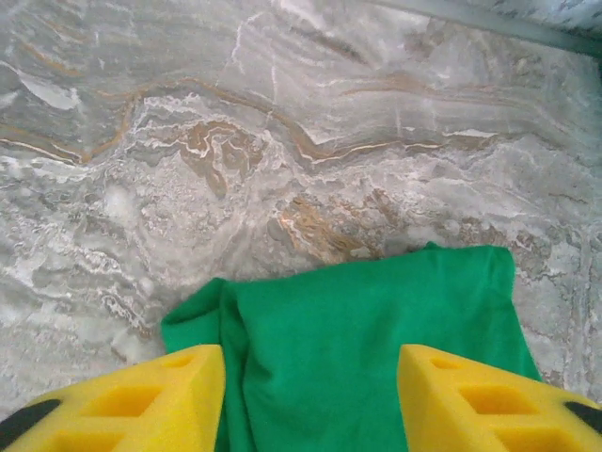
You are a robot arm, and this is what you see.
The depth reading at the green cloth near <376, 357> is 0.22 m.
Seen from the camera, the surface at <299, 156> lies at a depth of 0.25 m.
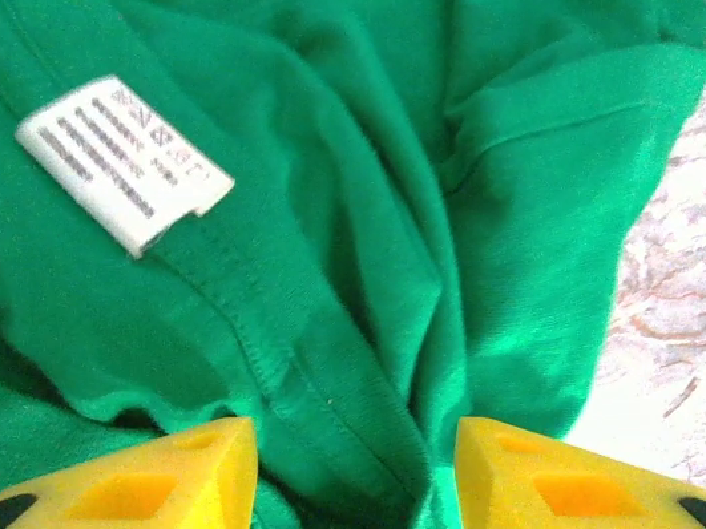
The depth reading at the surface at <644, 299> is 0.21 m.
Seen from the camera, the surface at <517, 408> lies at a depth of 0.14 m.
